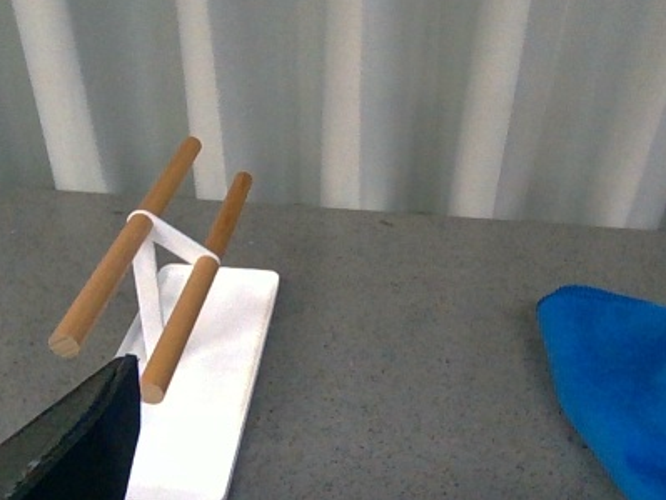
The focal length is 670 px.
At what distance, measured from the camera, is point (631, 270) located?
639mm

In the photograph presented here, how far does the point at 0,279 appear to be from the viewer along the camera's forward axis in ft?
1.930

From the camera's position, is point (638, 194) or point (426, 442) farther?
point (638, 194)

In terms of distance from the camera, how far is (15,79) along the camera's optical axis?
27.30 inches

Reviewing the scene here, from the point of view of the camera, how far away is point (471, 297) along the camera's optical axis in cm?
59.0

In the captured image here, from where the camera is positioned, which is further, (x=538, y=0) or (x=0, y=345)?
(x=538, y=0)

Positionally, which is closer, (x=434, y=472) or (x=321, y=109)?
(x=434, y=472)

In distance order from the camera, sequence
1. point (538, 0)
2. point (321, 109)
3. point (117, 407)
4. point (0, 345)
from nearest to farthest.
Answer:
1. point (117, 407)
2. point (0, 345)
3. point (538, 0)
4. point (321, 109)

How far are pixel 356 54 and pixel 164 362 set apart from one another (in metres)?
0.378

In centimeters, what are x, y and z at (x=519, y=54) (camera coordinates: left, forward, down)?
(-17.2, 60.8, -18.1)

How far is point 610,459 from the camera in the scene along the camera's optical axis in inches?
15.99

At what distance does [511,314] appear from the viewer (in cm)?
57.0

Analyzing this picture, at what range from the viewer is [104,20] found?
25.42 inches

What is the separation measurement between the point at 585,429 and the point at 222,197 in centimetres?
44.4

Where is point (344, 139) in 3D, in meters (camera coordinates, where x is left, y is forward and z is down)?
(-0.012, 0.674, -0.112)

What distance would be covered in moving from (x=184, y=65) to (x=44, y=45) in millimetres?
133

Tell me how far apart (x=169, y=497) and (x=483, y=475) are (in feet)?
0.641

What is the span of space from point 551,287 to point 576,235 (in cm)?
11.3

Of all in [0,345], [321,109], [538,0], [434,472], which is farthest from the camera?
[321,109]

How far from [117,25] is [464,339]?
44.5cm

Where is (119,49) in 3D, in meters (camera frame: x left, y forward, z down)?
(0.212, 0.665, -0.201)

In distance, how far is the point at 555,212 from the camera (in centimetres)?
73.4

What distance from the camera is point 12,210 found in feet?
2.276
